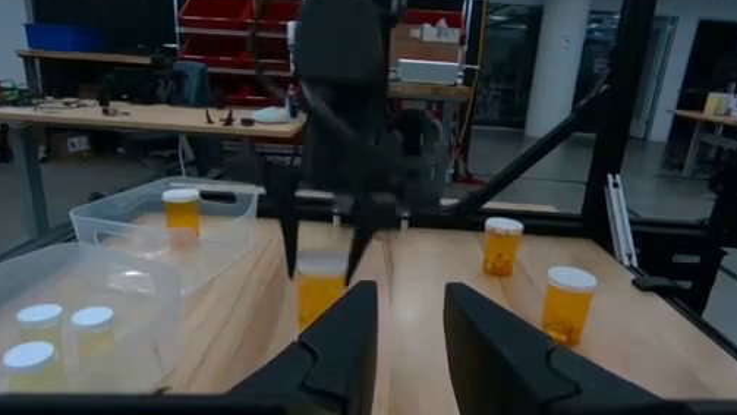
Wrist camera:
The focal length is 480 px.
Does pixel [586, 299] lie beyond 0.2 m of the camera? Yes
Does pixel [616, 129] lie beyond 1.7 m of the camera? No
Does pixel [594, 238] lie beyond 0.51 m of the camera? Yes
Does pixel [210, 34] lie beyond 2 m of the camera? Yes
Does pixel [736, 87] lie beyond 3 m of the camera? Yes
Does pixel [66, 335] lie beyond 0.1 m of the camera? Yes
